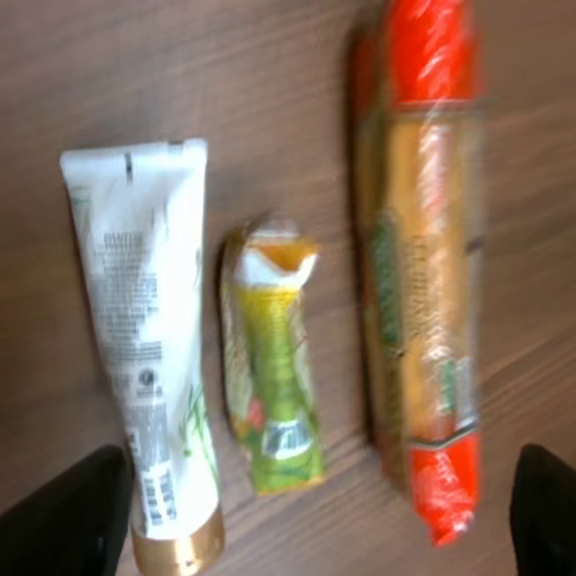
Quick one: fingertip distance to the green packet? 157mm
